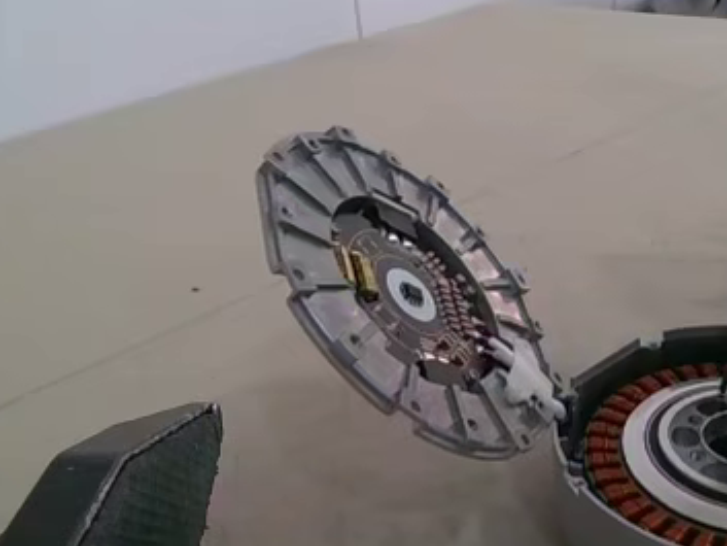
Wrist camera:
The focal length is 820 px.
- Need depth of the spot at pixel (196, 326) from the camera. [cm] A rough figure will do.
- 31 cm
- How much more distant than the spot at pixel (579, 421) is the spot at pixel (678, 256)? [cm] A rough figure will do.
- 12 cm
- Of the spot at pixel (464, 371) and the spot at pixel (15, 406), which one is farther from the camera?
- the spot at pixel (15, 406)
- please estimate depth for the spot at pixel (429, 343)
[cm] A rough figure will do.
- 17 cm
